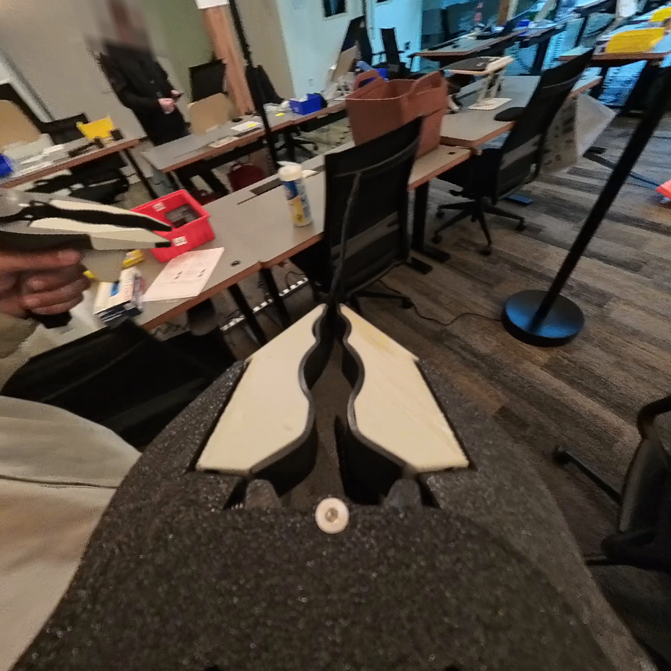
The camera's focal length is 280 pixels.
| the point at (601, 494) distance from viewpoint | 106.3 cm |
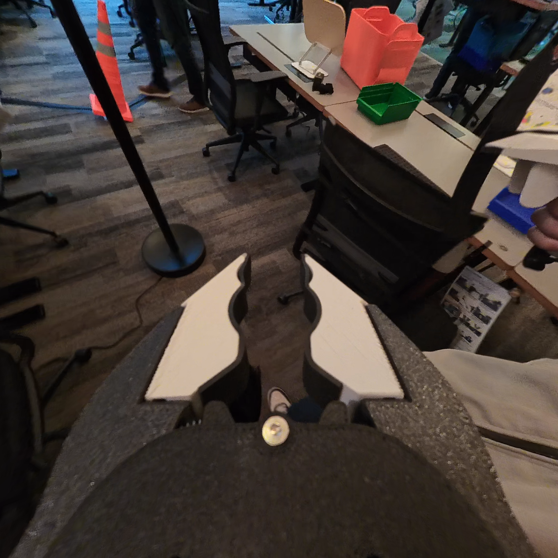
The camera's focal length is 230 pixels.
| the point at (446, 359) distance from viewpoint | 32.1 cm |
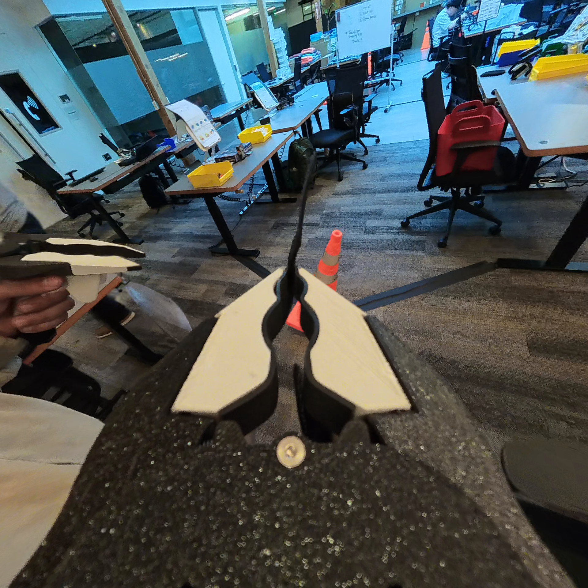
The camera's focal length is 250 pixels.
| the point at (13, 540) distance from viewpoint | 19.4 cm |
